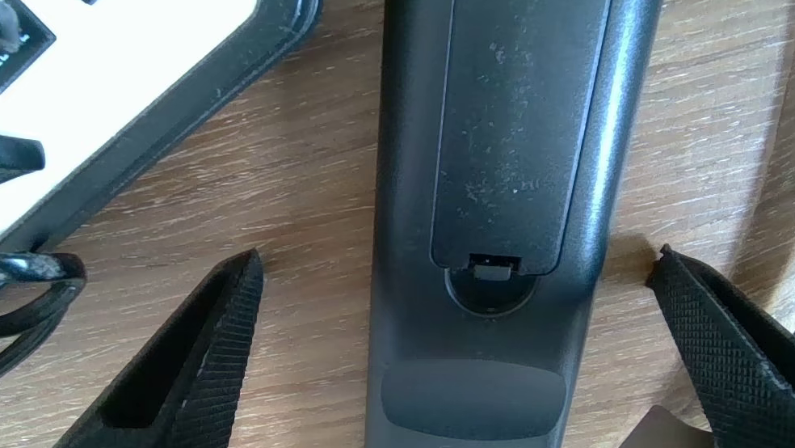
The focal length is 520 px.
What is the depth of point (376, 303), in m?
0.114
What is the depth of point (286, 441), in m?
0.153
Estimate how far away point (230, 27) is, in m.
0.082
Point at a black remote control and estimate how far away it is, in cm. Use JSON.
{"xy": [501, 147], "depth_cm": 9.5}
